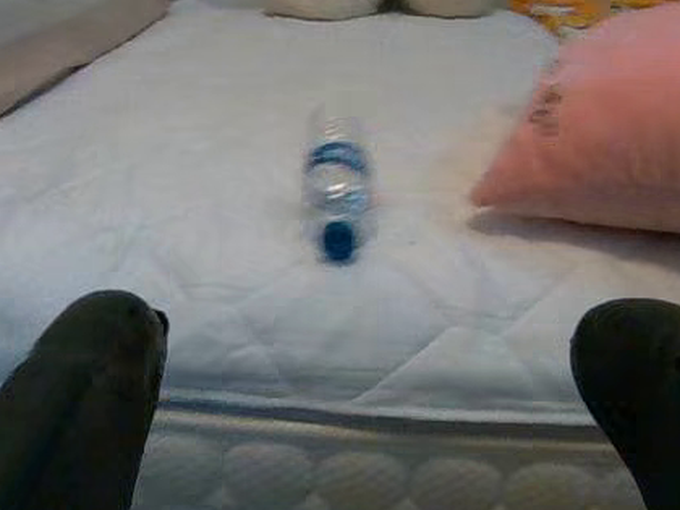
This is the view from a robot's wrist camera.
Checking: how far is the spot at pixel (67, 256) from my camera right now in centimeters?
50.3

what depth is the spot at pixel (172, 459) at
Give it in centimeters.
47.6

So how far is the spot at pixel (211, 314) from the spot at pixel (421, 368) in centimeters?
15.4

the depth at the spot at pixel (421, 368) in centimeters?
45.6

